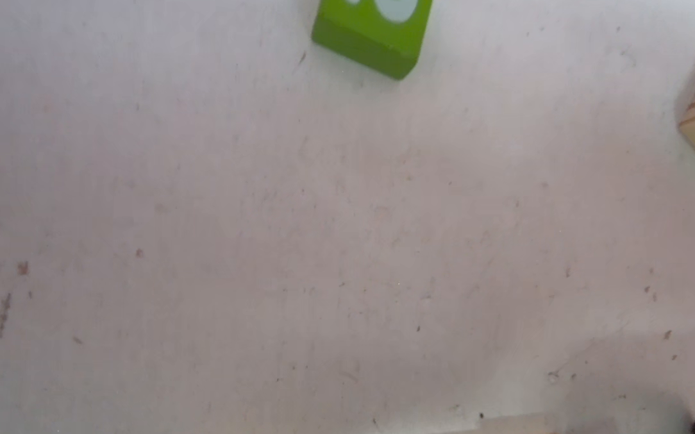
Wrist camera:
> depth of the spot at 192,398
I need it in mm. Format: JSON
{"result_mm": 117}
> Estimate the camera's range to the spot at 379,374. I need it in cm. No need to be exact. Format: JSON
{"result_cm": 13}
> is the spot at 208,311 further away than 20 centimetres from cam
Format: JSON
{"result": false}
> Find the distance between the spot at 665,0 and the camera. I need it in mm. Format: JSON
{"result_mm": 166}
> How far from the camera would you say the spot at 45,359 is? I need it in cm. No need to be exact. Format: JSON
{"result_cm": 11}
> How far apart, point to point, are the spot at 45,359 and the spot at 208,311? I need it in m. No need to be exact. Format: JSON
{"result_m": 0.04}
